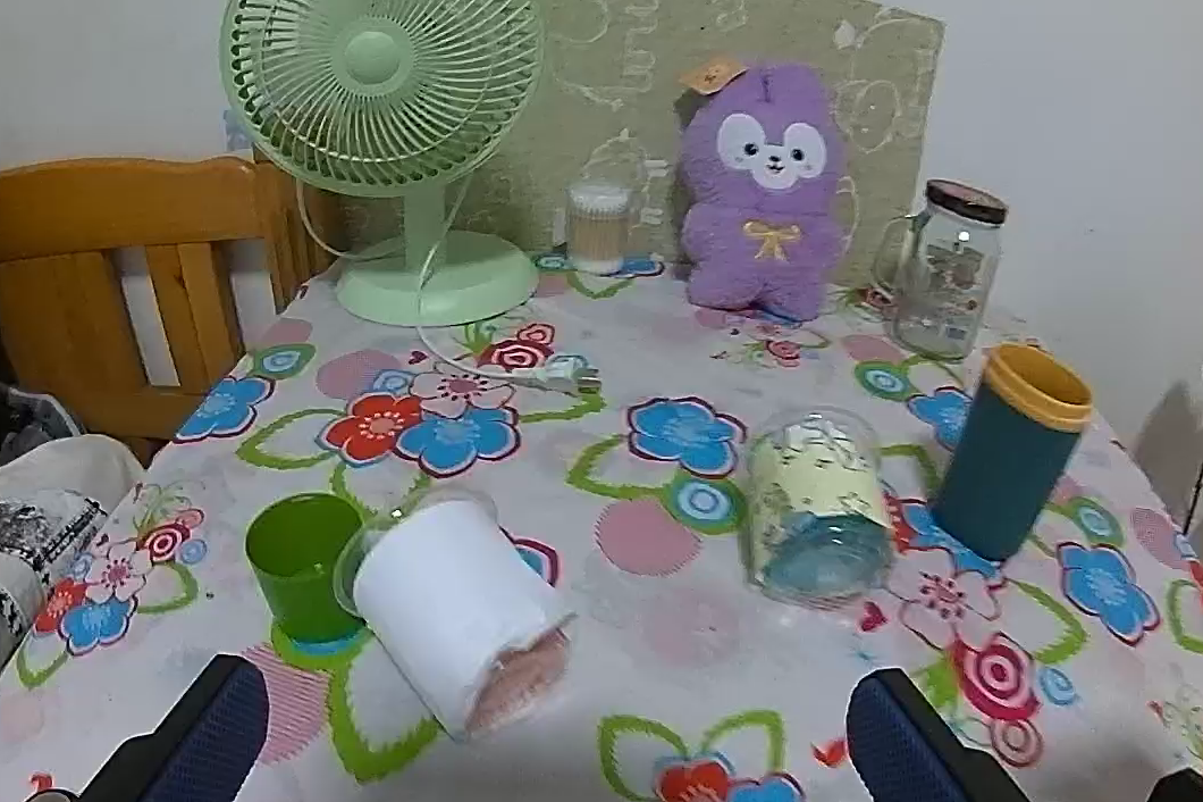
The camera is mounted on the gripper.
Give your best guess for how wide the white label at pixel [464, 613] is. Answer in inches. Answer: 2.4 in
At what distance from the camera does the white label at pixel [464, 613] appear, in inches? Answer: 9.3 in
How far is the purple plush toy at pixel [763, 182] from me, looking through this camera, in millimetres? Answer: 512 mm
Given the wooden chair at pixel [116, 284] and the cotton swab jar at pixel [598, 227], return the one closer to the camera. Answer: the cotton swab jar
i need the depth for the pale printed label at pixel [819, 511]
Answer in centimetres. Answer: 28.4 cm
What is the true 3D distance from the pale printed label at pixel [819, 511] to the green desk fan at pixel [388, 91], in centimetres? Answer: 35.0 cm
